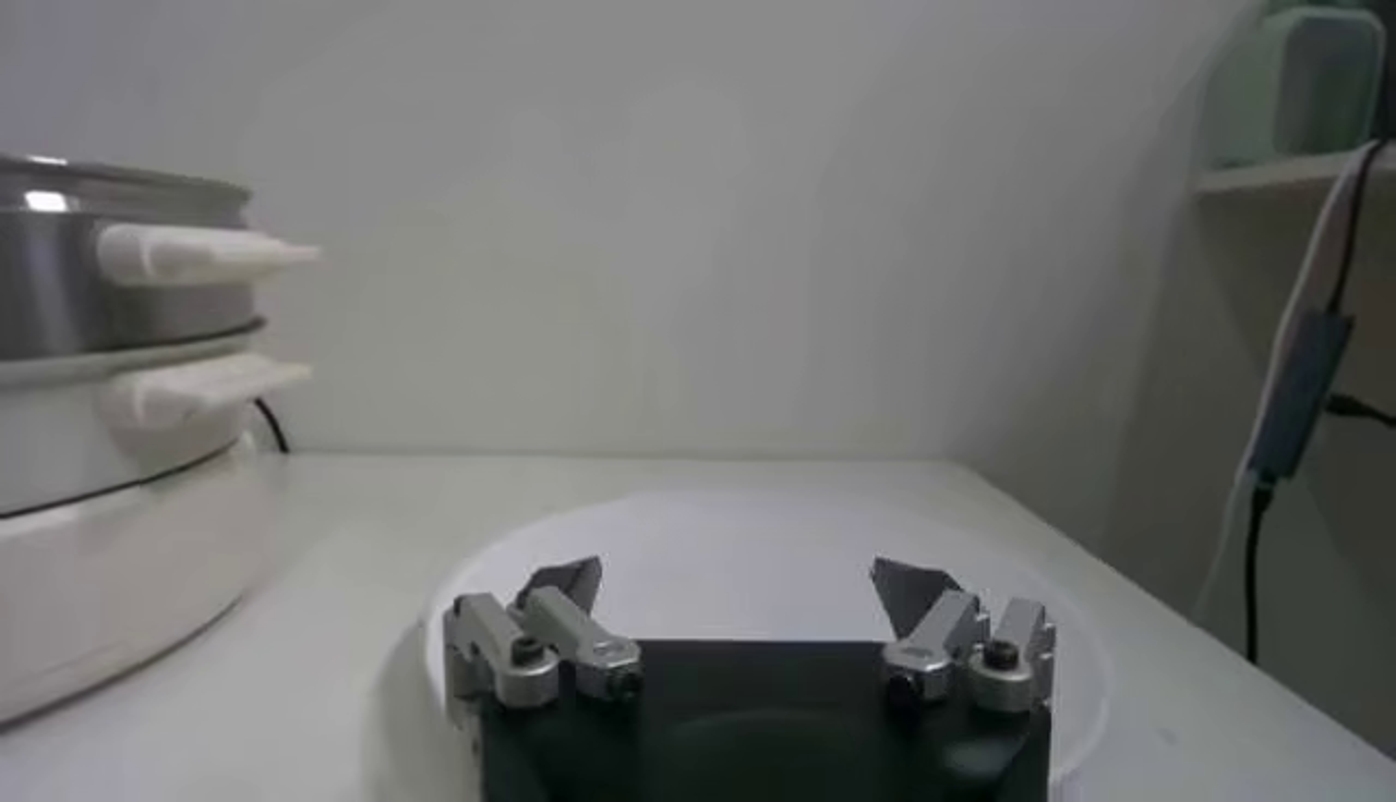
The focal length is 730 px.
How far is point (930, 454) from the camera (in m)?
0.748
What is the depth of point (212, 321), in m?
0.331
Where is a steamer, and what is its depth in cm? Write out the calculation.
Position in the image: (99, 439)
Opposite edges: (159, 173), (159, 652)
Span in the image = 652 - 173 = 479 px
Real span ~ 20.8 cm
Distance = focal length * real span / span in the image = 730 * 20.8 / 479 = 31.7 cm
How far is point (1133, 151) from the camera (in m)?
0.699
